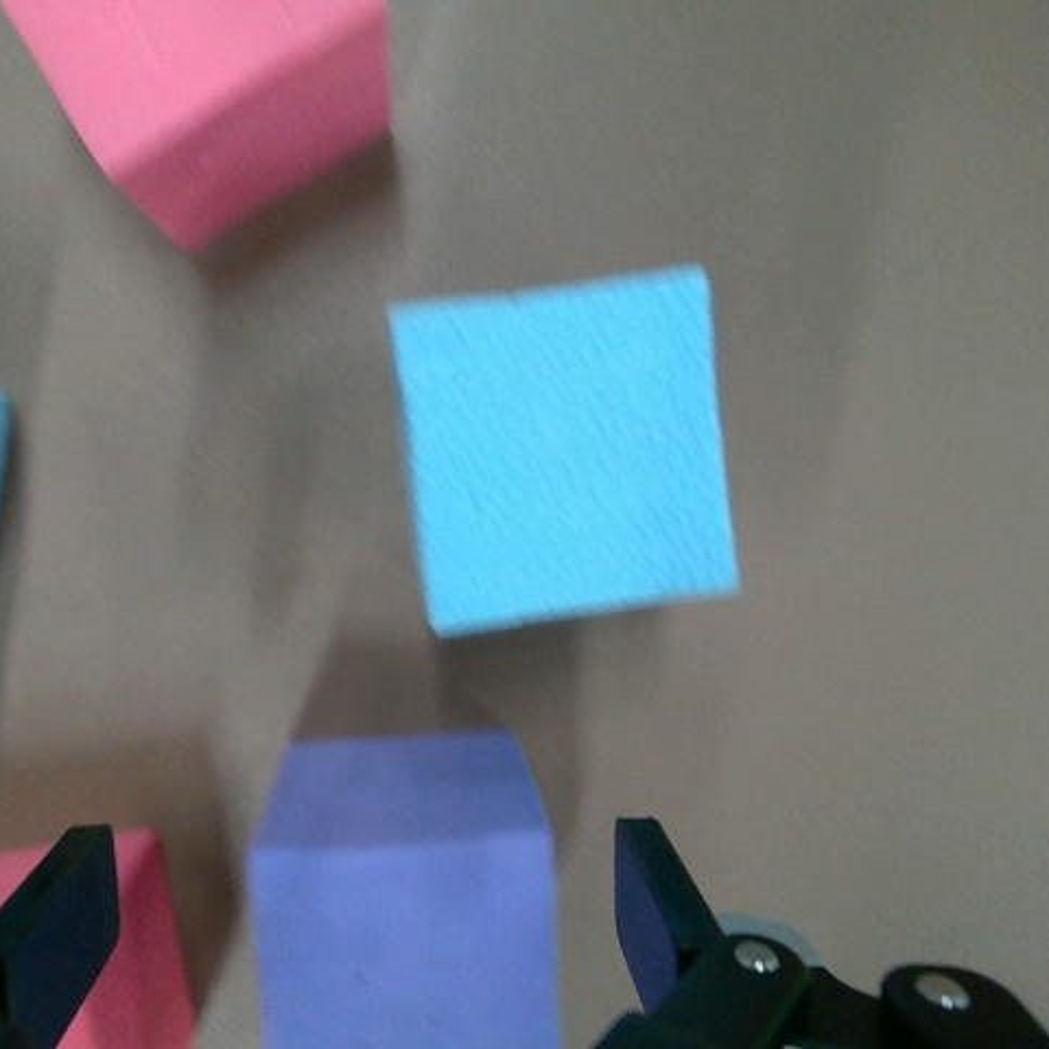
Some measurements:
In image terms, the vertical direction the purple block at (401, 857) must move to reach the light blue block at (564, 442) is up.
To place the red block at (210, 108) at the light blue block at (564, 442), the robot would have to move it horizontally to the right in the image.
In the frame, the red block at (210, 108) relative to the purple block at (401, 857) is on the left.
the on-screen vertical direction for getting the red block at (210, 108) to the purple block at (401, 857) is down
